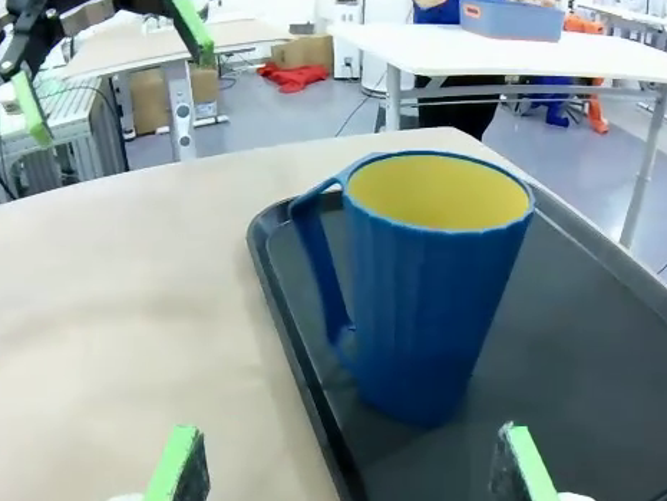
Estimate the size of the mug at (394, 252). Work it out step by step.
Physical size ≈ 12.2 cm
Edges: (350, 372), (433, 151)
Apparent size = √((433 − 350)² + (372 − 151)²) = 236 px
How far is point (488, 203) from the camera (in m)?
0.228
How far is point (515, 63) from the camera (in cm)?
95.9
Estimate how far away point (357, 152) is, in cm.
54.6
